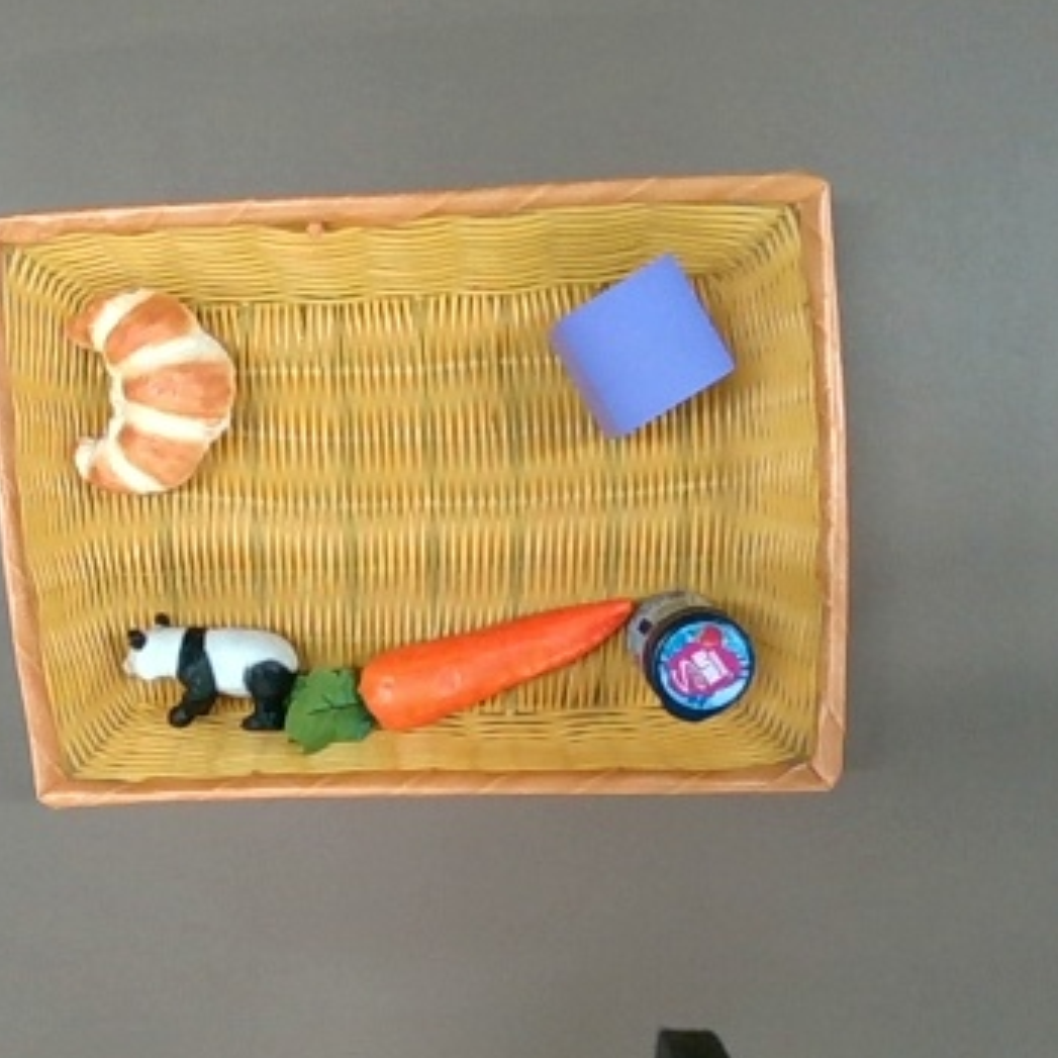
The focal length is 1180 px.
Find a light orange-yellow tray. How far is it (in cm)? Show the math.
Pixel: (13, 519)
Edges: (403, 196), (423, 793)
Apparent span = √((423 − 403)² + (793 − 196)²) = 597 px
True span ≈ 28.0 cm
Distance = focal length × true span ÷ apparent span = 1180 × 28.0 ÷ 597 = 55.3 cm
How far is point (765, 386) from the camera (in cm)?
56.8
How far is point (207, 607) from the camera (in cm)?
62.9
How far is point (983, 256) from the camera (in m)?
0.579
